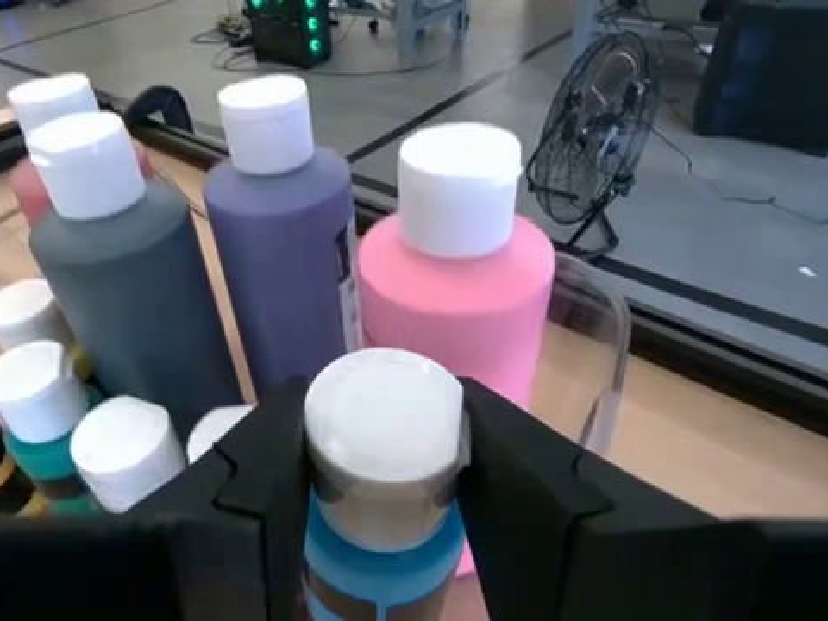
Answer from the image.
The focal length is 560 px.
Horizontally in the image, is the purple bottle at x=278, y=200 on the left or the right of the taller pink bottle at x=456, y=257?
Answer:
left
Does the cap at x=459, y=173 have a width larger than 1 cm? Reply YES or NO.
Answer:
YES
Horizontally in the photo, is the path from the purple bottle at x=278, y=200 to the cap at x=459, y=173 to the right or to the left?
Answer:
right
